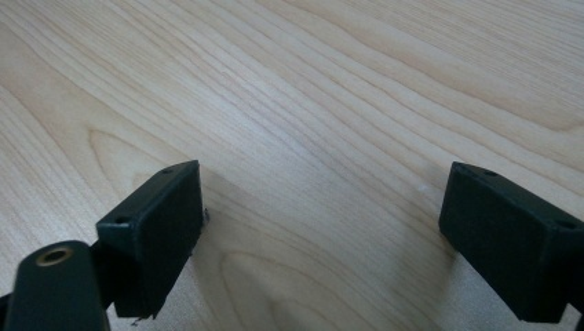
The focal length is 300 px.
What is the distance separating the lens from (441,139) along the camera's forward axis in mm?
116

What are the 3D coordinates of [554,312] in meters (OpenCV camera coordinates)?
(0.054, 0.030, 0.061)

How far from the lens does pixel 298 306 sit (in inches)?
3.50

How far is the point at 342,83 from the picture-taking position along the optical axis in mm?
129

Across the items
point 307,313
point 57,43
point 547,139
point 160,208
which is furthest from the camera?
point 57,43

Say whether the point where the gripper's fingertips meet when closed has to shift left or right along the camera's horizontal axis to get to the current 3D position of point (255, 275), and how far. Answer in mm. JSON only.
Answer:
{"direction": "left", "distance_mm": 20}

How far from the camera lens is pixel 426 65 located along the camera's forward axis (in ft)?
0.439

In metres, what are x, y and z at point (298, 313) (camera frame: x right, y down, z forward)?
(0.002, 0.044, 0.088)

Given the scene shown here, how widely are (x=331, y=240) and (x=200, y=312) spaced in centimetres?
4.6

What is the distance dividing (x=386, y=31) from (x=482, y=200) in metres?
0.103

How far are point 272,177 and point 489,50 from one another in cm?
11.9

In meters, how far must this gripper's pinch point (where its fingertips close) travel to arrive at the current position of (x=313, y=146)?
0.016

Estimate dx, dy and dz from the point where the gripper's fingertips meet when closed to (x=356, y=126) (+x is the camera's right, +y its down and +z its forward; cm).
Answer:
(1.7, -2.4, 0.6)

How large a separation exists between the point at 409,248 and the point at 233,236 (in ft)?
0.189

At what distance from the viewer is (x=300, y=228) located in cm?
10.0

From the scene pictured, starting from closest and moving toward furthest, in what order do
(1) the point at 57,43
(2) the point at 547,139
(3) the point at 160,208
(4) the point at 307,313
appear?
(3) the point at 160,208 < (4) the point at 307,313 < (2) the point at 547,139 < (1) the point at 57,43

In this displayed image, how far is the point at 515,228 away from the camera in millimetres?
64

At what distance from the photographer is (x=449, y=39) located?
0.464ft

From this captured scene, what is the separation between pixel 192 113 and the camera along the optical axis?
12.2cm

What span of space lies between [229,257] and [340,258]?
0.117ft

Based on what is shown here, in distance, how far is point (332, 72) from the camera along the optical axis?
0.433ft

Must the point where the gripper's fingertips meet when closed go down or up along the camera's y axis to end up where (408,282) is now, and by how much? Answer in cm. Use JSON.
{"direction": "down", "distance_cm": 2.7}

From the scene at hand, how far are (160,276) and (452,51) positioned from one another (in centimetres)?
14.8

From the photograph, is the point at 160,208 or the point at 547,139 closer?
the point at 160,208

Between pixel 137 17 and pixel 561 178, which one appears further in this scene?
pixel 137 17

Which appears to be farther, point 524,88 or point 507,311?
point 524,88

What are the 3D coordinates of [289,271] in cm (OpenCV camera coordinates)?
(0.0, 3.3, 9.4)
